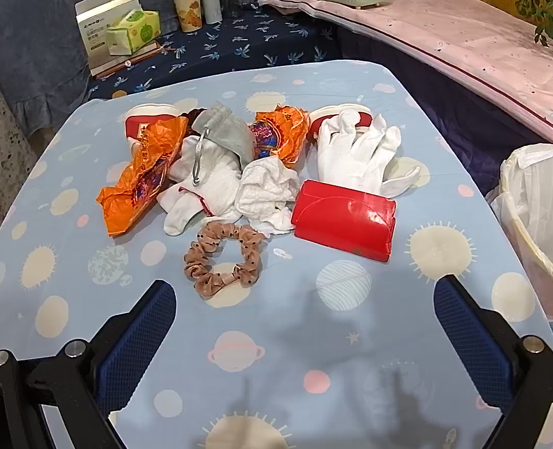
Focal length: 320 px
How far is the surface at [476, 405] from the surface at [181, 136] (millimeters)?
Roughly 367 mm.
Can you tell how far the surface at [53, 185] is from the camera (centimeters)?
Roughly 40.4 cm.
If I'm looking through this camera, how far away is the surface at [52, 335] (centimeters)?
Roughly 24.9 cm.
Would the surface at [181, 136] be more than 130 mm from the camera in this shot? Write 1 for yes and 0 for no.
1
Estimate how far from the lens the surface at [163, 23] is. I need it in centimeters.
Roughly 85.3 cm.
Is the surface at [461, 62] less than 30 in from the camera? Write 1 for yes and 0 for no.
1
